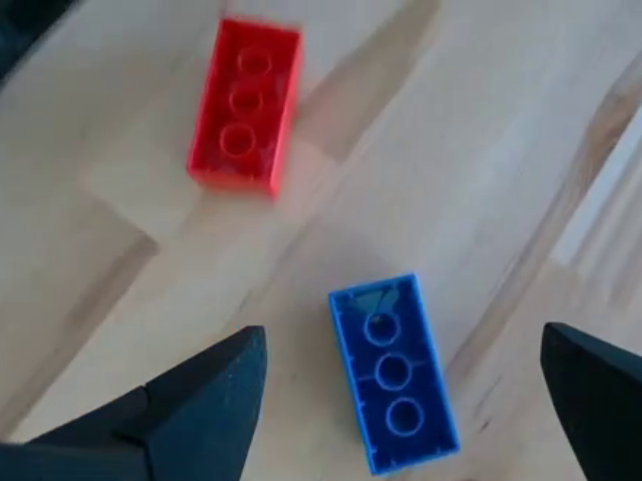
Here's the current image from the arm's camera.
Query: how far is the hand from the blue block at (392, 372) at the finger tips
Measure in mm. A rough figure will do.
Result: Estimated at 61 millimetres.
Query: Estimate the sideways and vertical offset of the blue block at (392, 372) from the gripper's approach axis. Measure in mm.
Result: Go 1 millimetre left and 39 millimetres down.
